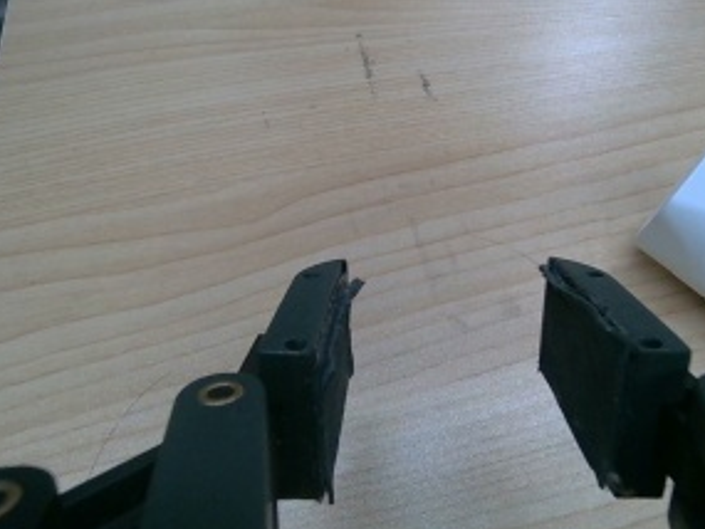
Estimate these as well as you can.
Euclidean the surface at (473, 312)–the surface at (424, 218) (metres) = 0.038
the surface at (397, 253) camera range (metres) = 0.171
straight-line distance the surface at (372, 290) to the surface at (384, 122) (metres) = 0.072
